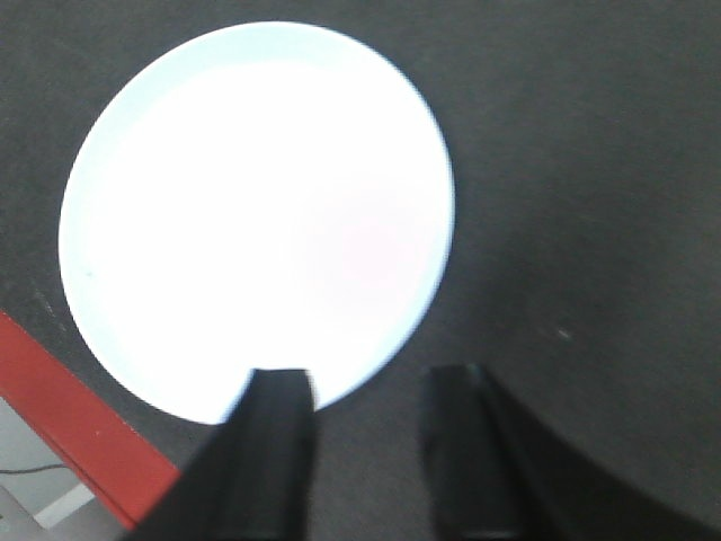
The depth of the spot at <528, 265> is 24 cm.
For the spot at <212, 384> versus the spot at <479, 507>, the deeper object is the spot at <212, 384>.
Measured from the camera, the farther of the spot at <119, 63> and the spot at <474, 284> is the spot at <119, 63>.
Seen from the camera, the spot at <350, 250> lies at a depth of 25 cm.
